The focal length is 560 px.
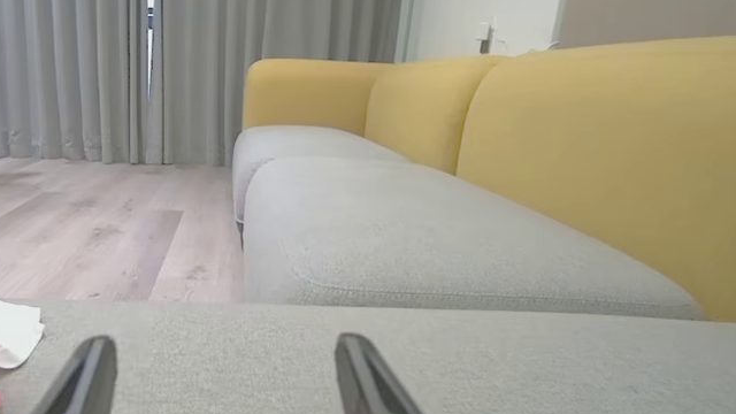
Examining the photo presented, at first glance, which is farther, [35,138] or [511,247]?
[35,138]

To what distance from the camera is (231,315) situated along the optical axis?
1.486 ft

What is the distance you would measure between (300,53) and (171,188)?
4.499ft

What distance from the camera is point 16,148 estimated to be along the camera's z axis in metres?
3.416

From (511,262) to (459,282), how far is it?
3.79 inches

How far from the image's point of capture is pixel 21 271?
144.9 cm

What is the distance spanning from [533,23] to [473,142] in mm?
660

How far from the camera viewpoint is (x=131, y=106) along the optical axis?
11.664 feet

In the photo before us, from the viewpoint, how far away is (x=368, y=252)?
0.773 meters

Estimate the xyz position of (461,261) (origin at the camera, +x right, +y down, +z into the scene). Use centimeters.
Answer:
(11.8, 7.3, 78.4)

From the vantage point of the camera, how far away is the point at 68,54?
3401 mm

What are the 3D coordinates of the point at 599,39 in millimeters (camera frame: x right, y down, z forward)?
(615, -446, 1833)

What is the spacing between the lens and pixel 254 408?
0.308 meters

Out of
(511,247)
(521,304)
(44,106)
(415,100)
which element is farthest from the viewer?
(44,106)

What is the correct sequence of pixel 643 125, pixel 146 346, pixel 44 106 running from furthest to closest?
pixel 44 106 > pixel 643 125 > pixel 146 346

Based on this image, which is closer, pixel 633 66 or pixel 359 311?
pixel 359 311

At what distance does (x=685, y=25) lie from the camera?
1.516 m

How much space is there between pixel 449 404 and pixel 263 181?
1.139 m

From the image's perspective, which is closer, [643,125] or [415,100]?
[643,125]

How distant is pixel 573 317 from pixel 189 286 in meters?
1.176

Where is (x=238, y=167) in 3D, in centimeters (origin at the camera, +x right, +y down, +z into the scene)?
(-46.7, -15.1, 206.6)

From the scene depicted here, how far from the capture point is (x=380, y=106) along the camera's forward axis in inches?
107.49

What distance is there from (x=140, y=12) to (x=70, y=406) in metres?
3.869
